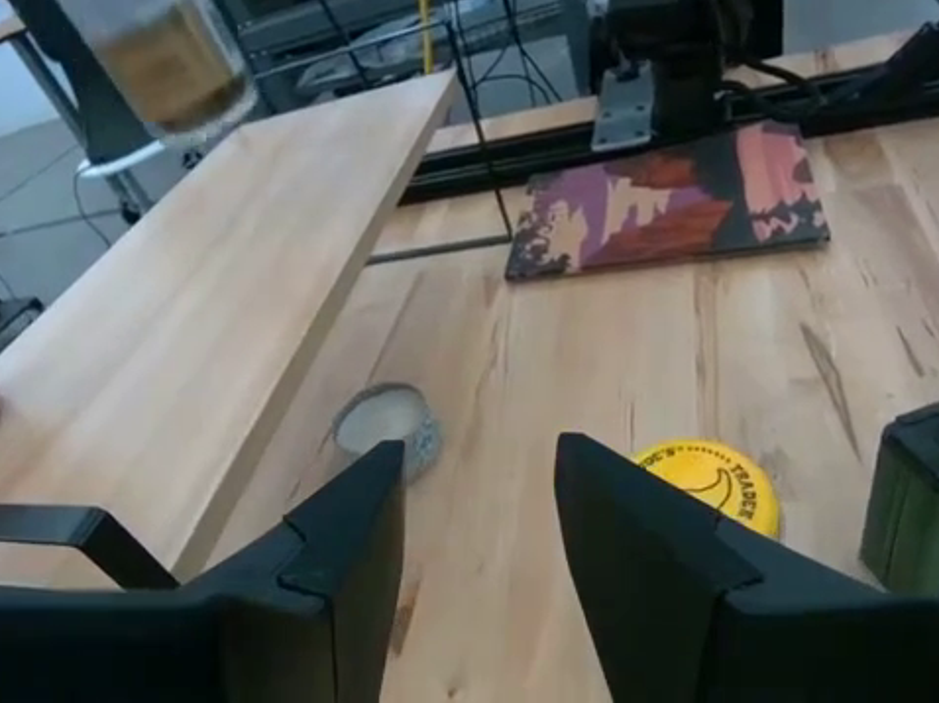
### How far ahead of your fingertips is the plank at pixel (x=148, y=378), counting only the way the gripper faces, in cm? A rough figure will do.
~15 cm

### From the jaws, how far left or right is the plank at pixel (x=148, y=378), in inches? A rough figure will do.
5 in left

